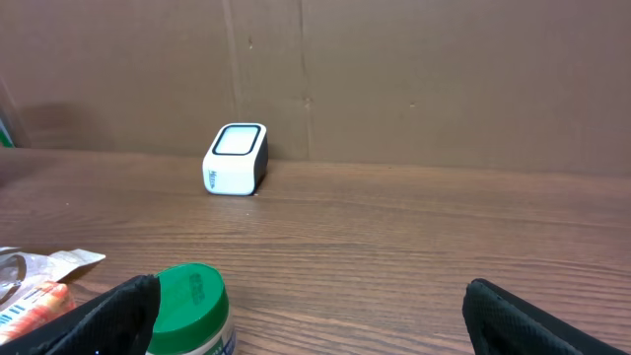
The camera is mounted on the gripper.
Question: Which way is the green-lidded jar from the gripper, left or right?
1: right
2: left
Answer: 2

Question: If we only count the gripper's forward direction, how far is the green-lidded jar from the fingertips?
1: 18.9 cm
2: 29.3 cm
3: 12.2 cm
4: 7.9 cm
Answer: 4

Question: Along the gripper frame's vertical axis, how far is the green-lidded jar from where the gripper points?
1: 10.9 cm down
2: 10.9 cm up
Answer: 1

